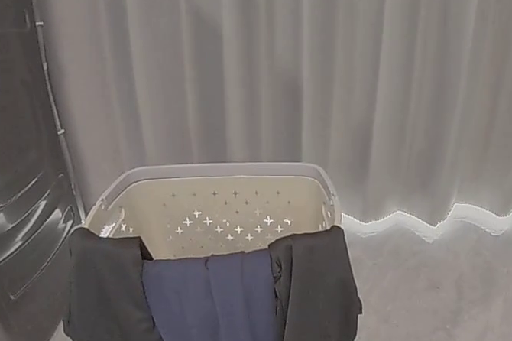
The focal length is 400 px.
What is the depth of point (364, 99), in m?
1.008
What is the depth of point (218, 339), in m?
0.530
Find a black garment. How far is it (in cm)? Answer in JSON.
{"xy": [317, 298], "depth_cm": 50.8}
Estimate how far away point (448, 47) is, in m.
0.929
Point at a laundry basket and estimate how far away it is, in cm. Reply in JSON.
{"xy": [215, 209], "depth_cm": 76.4}
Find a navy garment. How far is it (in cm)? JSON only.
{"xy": [210, 306], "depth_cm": 51.5}
